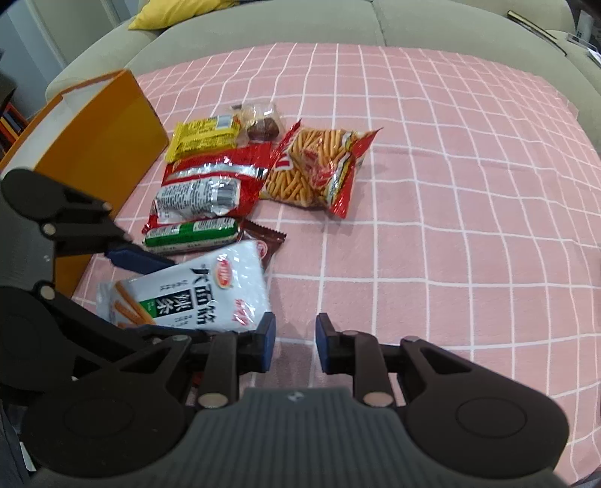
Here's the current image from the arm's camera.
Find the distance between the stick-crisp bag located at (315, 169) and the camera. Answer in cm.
It's about 19.5 centimetres away.
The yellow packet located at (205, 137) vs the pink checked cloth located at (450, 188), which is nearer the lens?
The pink checked cloth, it seems.
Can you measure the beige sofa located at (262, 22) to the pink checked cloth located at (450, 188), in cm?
Around 56.1 centimetres.
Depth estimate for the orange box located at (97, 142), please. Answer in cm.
Its depth is about 20.3 centimetres.
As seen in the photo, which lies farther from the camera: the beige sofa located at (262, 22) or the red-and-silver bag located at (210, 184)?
Farther: the beige sofa
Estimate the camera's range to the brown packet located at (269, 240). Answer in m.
The depth is 0.205 metres.
